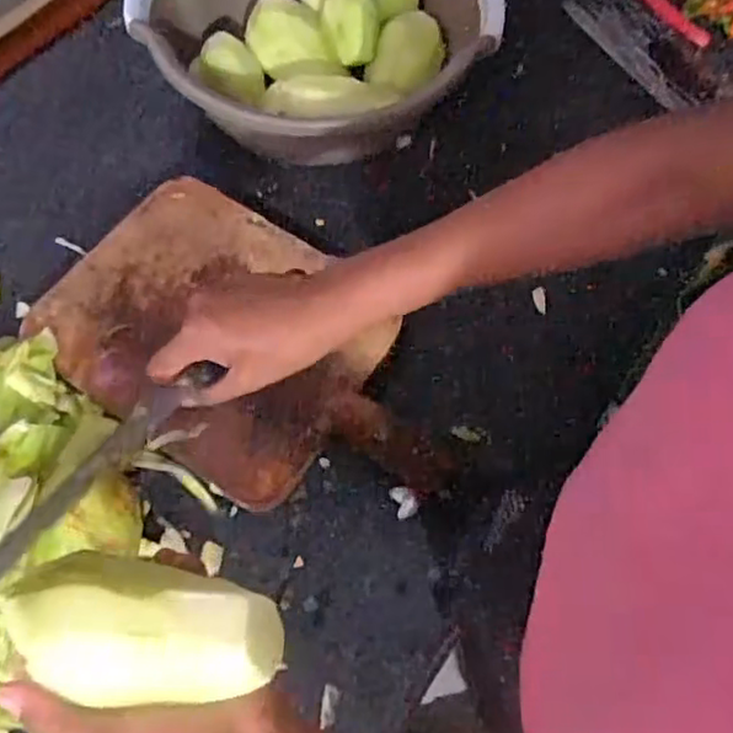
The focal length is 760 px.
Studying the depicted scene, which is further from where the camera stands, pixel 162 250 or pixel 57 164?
pixel 57 164

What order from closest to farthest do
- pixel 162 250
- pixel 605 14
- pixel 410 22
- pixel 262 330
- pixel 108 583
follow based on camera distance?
pixel 108 583, pixel 262 330, pixel 162 250, pixel 410 22, pixel 605 14

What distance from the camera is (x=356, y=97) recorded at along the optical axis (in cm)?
74.2

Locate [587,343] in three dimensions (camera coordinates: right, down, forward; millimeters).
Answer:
(194, -24, 677)

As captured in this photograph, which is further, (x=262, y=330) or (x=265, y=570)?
(x=265, y=570)

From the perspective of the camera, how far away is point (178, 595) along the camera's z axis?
0.38 metres

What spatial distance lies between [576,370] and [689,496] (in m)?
0.40

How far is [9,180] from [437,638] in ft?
2.14

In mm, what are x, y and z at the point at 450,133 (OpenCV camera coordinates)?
(93, -260, 815)

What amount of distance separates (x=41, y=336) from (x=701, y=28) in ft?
2.85

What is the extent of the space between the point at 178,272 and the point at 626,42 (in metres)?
0.62

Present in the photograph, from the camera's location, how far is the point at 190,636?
1.227 ft

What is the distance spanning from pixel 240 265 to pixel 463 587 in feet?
1.17

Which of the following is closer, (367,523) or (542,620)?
(542,620)

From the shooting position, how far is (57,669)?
384mm

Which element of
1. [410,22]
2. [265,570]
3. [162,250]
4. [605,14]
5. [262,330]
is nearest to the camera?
[262,330]

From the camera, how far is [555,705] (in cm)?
35.6

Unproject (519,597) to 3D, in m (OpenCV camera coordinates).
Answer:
(0.122, 0.180, 0.641)

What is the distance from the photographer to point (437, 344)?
2.269 feet

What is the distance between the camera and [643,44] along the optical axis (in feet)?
2.98

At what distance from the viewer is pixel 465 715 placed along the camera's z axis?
23.50 inches

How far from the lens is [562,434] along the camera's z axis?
2.238ft

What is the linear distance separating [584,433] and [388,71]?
0.43 m
